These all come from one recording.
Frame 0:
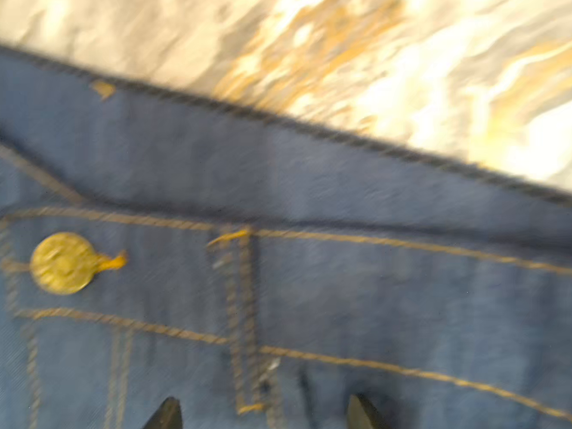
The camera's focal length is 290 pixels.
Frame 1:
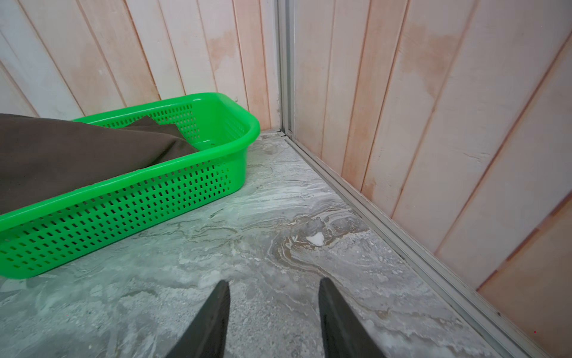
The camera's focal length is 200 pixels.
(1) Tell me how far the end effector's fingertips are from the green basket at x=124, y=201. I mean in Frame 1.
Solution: 214mm.
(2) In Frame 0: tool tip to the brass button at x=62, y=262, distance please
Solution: 89mm.
